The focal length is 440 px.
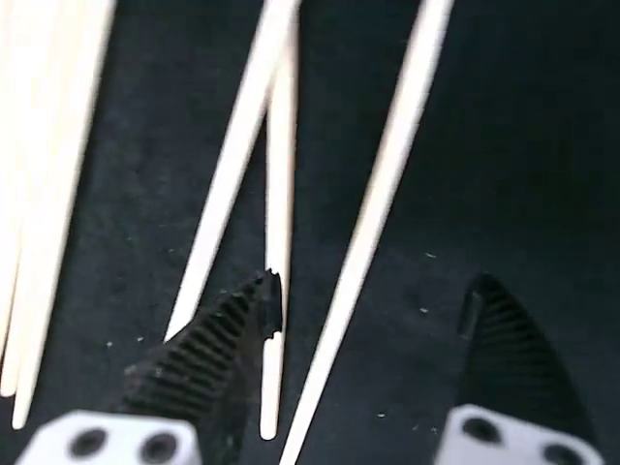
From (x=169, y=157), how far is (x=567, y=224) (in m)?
0.118

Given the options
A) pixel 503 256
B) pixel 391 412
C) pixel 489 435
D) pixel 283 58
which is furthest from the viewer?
pixel 391 412

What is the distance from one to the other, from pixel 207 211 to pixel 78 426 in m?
0.070

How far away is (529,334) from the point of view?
0.328ft

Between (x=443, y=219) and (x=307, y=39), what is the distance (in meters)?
0.064

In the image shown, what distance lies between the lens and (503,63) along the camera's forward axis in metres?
0.113

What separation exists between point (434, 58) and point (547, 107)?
34mm

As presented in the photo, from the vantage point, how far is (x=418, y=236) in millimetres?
134

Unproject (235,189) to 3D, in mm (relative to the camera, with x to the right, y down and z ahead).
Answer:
(-20, -11, 129)

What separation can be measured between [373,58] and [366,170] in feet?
0.098

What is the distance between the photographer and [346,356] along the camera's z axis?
15.6 cm

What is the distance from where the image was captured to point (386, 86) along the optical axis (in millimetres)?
116

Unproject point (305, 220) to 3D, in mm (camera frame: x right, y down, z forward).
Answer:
(0, -2, 134)

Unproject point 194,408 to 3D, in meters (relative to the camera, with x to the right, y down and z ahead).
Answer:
(-0.021, 0.035, 0.084)

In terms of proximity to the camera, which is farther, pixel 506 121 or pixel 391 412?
pixel 391 412

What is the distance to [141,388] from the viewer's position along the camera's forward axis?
0.086 metres

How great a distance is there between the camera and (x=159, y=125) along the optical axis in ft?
0.403

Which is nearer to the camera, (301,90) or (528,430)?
(528,430)

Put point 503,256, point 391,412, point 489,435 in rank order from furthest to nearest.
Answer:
1. point 391,412
2. point 503,256
3. point 489,435

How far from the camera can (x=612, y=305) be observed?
14.4 cm

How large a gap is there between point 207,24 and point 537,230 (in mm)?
109

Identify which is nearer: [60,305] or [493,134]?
[493,134]

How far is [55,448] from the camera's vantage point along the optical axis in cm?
7.1
